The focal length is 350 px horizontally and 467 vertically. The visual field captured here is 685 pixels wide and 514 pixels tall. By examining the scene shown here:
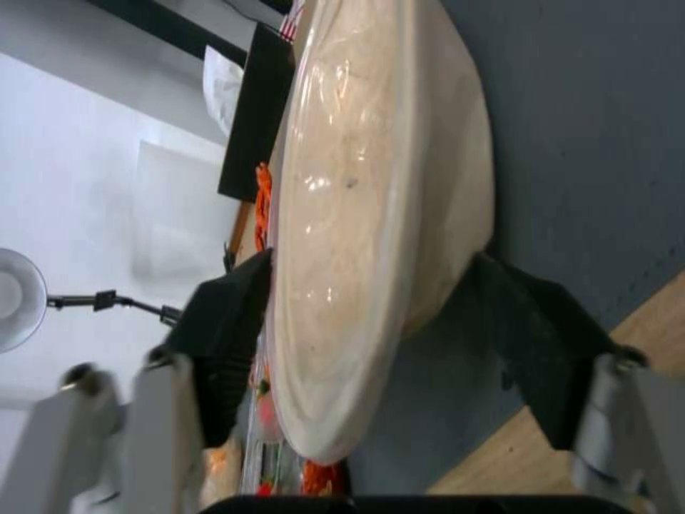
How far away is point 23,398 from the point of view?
105.3 centimetres

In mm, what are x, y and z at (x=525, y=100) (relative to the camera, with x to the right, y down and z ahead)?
(75, -49, 143)

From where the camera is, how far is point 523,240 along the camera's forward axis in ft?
0.436

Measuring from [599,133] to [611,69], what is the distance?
16mm

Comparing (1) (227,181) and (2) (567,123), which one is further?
(1) (227,181)

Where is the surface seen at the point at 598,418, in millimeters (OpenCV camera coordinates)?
(63, 30, 85)

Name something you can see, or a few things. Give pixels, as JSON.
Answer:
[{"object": "side wall", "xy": [451, 171]}]

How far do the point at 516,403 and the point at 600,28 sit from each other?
0.337 feet

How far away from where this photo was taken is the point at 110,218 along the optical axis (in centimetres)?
78.5

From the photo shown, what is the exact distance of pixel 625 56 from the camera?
11.1cm

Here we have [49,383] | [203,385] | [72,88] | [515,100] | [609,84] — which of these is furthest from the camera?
[49,383]

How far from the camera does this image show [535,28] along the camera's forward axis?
0.145m

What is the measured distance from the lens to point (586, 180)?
115mm

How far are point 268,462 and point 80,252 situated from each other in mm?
765

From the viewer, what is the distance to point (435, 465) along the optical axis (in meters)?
0.153

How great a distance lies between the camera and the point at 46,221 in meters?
0.761

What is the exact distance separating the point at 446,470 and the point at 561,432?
65mm

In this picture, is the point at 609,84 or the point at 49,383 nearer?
the point at 609,84
